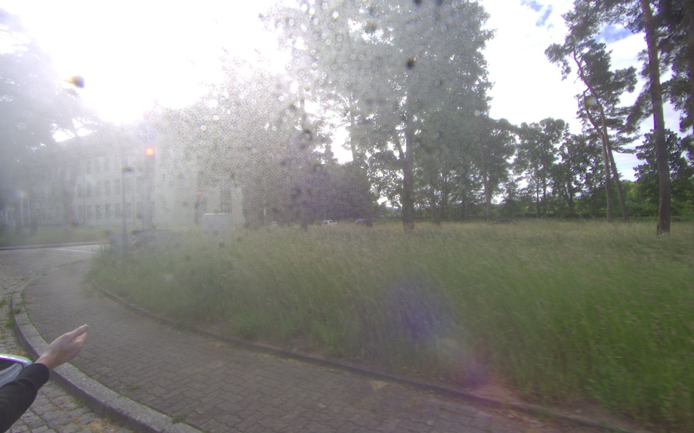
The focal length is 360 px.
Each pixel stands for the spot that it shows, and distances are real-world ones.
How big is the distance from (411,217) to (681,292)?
1583 centimetres

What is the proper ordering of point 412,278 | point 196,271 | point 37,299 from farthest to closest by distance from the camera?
point 37,299 → point 196,271 → point 412,278

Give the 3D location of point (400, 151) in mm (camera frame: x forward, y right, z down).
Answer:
(19400, 2900, -3380)

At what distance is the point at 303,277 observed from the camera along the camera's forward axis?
4.95 meters

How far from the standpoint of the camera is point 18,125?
22678 millimetres

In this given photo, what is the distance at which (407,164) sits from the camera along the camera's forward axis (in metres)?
19.1

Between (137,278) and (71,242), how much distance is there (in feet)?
78.5

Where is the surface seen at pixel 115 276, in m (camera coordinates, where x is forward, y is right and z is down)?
(7.53, -4.91, 1.23)

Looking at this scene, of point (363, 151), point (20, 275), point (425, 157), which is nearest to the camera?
point (20, 275)

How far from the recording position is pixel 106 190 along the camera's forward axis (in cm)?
5609

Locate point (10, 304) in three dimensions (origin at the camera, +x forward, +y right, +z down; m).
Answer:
(6.76, -6.41, 1.62)

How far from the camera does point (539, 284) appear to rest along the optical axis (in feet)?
13.1

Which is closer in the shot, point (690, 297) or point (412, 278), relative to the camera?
point (690, 297)

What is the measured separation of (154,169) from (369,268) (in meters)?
8.34

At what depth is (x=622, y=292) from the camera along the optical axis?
342 cm

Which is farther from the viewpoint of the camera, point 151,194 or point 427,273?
point 151,194

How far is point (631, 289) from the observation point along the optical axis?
3.60 metres

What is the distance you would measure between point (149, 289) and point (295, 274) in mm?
2896

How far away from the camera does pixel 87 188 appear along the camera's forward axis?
195 feet

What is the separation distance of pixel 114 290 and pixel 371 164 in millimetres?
14323

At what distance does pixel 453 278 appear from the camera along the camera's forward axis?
4122mm

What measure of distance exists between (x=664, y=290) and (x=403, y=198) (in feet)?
60.7

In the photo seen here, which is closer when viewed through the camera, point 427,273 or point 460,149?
point 427,273
